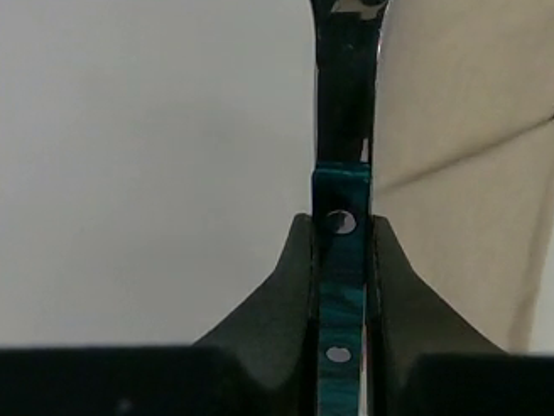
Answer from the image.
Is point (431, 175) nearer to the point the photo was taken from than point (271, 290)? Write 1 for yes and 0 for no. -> 0
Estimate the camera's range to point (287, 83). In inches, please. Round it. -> 12
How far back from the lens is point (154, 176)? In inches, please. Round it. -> 13
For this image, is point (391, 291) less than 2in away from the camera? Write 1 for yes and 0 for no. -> 0
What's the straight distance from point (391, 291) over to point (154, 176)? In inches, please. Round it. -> 9
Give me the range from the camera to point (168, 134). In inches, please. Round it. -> 12
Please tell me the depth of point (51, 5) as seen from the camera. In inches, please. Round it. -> 12
